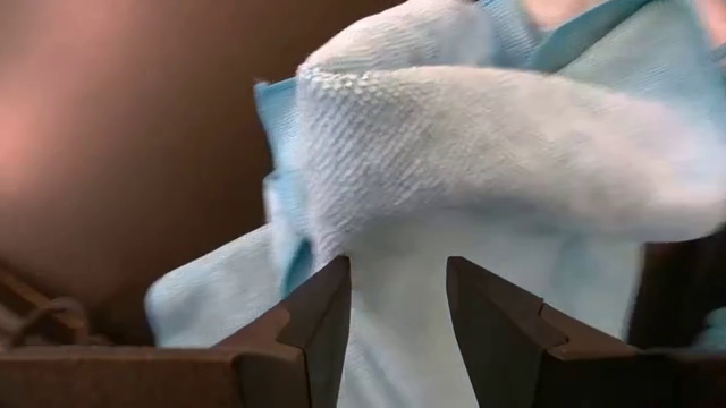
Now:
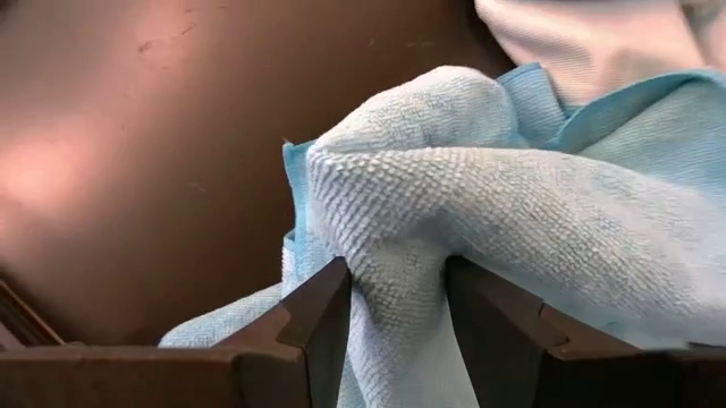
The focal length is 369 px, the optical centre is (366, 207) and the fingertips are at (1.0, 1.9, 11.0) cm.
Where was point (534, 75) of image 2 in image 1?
[506, 2]
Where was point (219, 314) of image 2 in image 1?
[208, 259]
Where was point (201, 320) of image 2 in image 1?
[190, 266]
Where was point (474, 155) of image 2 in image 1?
[457, 76]
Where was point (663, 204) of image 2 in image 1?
[628, 119]
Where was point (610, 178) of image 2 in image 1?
[581, 97]
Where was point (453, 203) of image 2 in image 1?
[436, 126]
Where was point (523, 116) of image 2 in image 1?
[497, 42]
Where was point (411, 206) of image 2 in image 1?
[395, 130]
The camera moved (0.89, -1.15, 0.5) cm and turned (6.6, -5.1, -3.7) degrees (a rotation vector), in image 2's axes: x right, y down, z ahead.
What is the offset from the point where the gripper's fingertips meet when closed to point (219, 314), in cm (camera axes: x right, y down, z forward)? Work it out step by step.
In image 1: (208, 259)
Lens distortion: small
Corrected for the turn = (208, 259) rotated by (-6.6, 5.1, 3.7) degrees = (238, 291)
Disparity in y = 291 − 314 = -23 px
Pixels from centre = 291 − 207 = 84 px
Depth = (focal length × move down − pixels from centre × move ahead) ÷ disparity = (369 × (-1.15) − 84 × 0.5) ÷ (-23) = (-424.35 − 42) ÷ (-23) = -466.35 ÷ (-23) = 20.3 cm
Right of the camera = (x − centre x) × depth ÷ focal length = (219 − 366) × 20.3 ÷ 369 = -8.1 cm
Down from the camera = (y − centre y) × depth ÷ focal length = (314 − 207) × 20.3 ÷ 369 = 5.9 cm
From the fingertips = (right, down, depth) − fingertips = (-8.1, 5.9, 20.3) − (1.0, 1.9, 11.0) = (-9.1, 4.0, 9.3) cm
If I closed now, would that point be between the fingertips? no
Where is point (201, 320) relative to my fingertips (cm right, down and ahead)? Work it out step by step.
In image 1: (190, 266)
Lens distortion: small
Corrected for the turn = (190, 266) rotated by (-6.6, 5.1, 3.7) degrees = (221, 297)
Disparity in y = 297 − 320 = -23 px
Pixels from centre = 297 − 207 = 90 px
Depth = (focal length × move down − pixels from centre × move ahead) ÷ disparity = (369 × (-1.15) − 90 × 0.5) ÷ (-23) = (-424.35 − 45) ÷ (-23) = -469.35 ÷ (-23) = 20.4 cm
Right of the camera = (x − centre x) × depth ÷ focal length = (201 − 366) × 20.4 ÷ 369 = -9.1 cm
Down from the camera = (y − centre y) × depth ÷ focal length = (320 − 207) × 20.4 ÷ 369 = 6.2 cm
From the fingertips = (right, down, depth) − fingertips = (-9.1, 6.2, 20.4) − (1.0, 1.9, 11.0) = (-10.1, 4.3, 9.4) cm
If I closed now, would that point be between the fingertips? no
